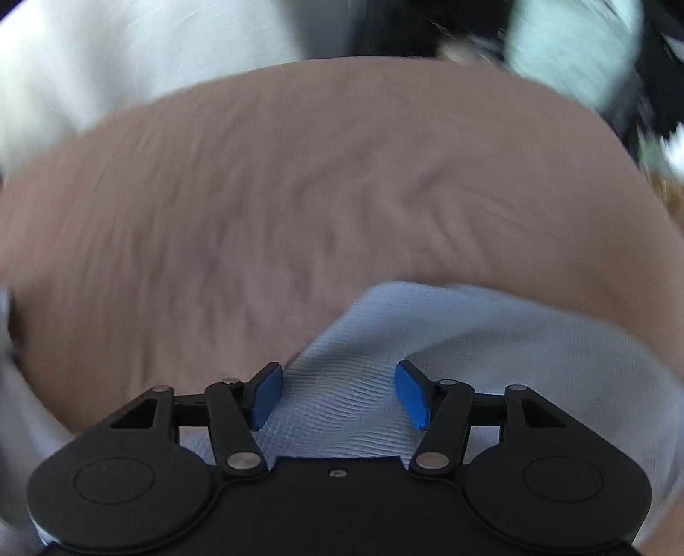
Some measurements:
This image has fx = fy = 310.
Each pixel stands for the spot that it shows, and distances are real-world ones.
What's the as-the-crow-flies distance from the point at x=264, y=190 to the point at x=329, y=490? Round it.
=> 9 inches.
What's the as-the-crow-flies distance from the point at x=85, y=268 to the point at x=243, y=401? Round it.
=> 10 inches.
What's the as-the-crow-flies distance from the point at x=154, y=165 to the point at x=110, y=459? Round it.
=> 13 inches.
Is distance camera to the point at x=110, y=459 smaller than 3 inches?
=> Yes.
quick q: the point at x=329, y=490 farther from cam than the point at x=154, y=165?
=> No.
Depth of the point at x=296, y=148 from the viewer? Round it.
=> 10 inches.
